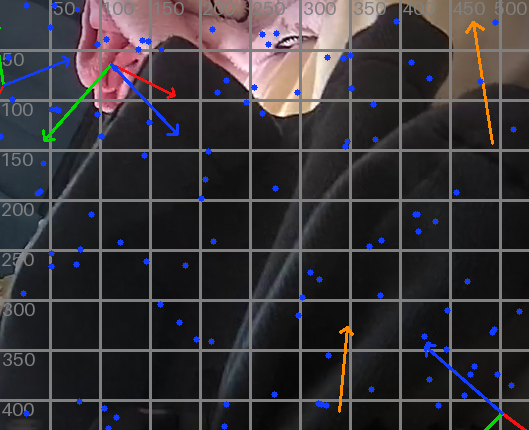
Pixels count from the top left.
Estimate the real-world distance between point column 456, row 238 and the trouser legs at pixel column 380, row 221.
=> 1.3 centimetres
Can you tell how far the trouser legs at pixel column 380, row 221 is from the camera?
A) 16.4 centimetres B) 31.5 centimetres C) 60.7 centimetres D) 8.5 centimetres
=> D)
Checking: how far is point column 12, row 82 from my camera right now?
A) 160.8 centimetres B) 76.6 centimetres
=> A)
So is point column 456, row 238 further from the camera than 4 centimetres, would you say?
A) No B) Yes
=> B)
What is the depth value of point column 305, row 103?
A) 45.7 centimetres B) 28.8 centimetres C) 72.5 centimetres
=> B)
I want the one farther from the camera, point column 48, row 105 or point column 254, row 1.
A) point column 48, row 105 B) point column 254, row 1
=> A)
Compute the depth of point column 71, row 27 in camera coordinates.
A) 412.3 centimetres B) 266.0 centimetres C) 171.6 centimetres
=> C)
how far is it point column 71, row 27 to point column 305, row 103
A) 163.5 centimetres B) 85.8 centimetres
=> A)
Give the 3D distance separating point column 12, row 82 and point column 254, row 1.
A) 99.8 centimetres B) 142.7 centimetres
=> B)
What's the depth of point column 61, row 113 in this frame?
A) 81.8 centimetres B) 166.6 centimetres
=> B)
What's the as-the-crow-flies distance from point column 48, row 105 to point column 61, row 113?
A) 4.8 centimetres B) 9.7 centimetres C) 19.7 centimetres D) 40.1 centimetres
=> A)
